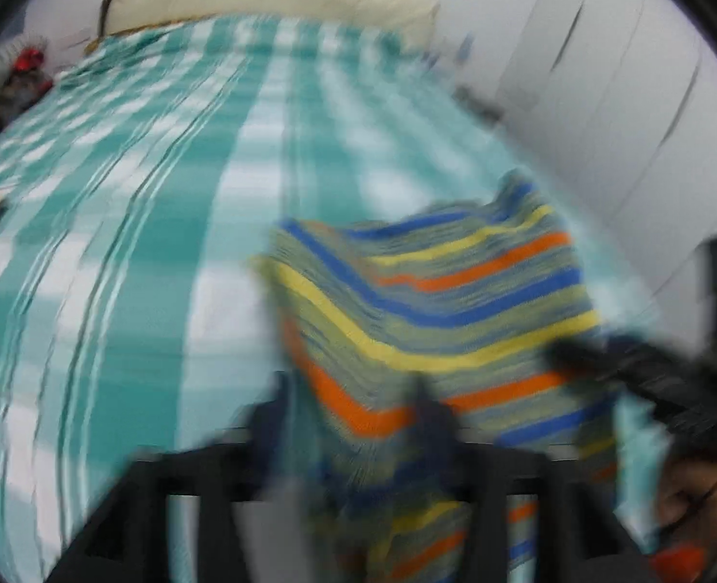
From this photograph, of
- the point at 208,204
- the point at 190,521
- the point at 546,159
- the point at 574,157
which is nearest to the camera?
the point at 190,521

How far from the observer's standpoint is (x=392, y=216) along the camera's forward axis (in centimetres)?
34.2

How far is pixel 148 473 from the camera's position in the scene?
2.03 inches

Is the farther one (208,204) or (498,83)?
(498,83)

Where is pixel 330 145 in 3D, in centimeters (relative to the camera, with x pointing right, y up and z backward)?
(-4.4, 23.4, -43.9)

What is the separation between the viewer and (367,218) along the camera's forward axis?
327mm

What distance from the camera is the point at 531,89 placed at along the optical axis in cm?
128.3

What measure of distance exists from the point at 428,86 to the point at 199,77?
3.055ft

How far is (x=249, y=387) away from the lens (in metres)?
0.186

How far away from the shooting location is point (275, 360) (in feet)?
0.668

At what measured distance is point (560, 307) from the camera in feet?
0.411

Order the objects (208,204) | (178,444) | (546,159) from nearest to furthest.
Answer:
(178,444), (208,204), (546,159)

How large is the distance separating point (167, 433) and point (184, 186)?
0.271 metres

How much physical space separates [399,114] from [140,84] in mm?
800

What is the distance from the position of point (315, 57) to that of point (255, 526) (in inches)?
51.49

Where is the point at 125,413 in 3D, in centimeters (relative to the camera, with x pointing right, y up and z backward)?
(-15.5, -8.0, -14.3)

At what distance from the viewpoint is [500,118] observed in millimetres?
1585

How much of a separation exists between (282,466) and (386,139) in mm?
546

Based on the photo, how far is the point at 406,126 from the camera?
62.3 centimetres

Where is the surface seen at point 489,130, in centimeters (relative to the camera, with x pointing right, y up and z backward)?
(44.3, 54.3, -84.1)

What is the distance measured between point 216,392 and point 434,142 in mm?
634

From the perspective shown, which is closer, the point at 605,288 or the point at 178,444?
the point at 178,444

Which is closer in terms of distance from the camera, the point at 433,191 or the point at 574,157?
the point at 433,191
